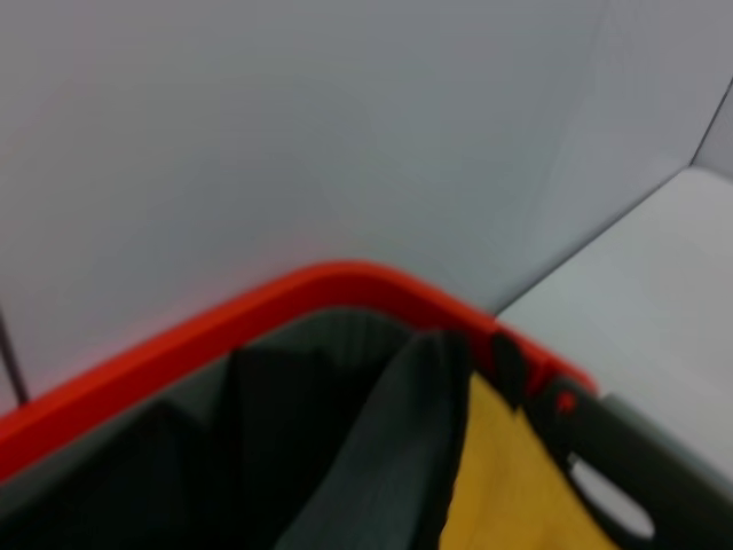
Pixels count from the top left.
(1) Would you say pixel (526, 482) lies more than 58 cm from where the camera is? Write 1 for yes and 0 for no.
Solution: 0
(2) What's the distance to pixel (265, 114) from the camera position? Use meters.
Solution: 0.263 m
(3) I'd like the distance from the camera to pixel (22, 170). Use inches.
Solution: 8.1 in
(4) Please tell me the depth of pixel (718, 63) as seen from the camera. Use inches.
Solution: 27.3 in
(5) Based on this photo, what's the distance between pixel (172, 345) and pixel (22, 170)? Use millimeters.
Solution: 98 mm
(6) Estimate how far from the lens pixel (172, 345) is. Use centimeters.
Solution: 28.0 cm
